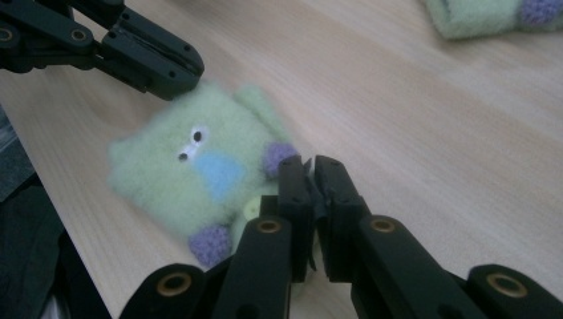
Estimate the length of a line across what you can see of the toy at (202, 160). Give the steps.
Physical size ≈ 8.1 cm
Endpoints: (154, 218), (261, 92)
Size in pixels = √((261 - 154)² + (218 - 92)²) = 165 px
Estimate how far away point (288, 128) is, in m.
0.150
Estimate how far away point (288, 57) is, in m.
0.167
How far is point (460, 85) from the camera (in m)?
0.139
